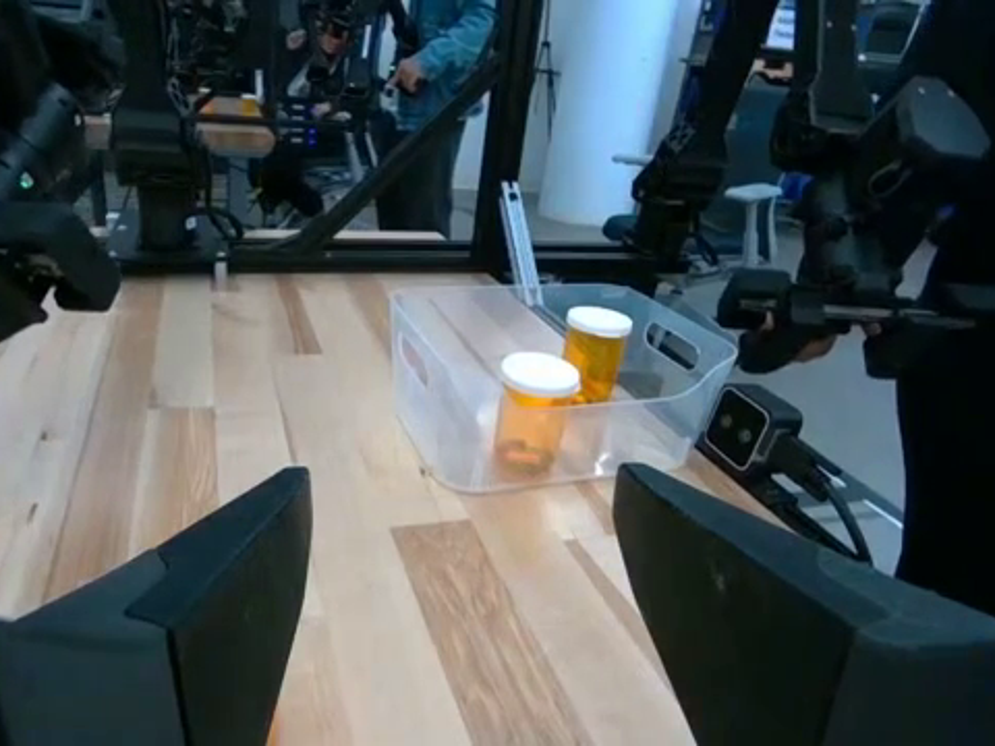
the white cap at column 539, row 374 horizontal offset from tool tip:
65 millimetres right
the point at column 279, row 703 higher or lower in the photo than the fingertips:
lower
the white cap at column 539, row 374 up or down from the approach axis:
down
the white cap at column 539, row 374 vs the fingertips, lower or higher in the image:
higher
